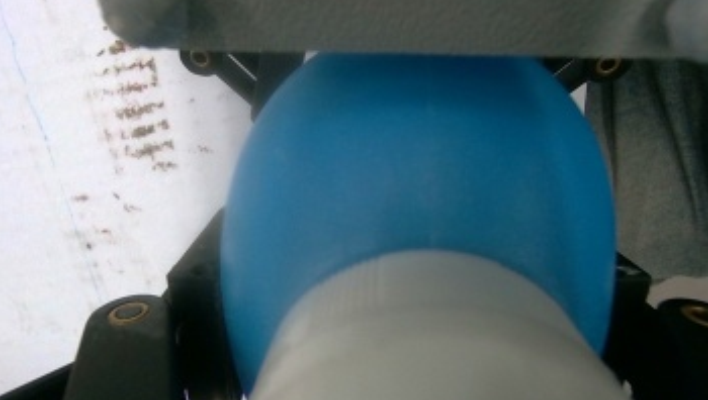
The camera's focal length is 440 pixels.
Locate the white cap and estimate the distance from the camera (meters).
441,366, 0.049 m

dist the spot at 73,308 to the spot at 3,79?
About 0.147 m.

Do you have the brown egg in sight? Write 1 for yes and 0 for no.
0

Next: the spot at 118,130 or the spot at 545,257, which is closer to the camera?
The spot at 545,257 is the nearer one.

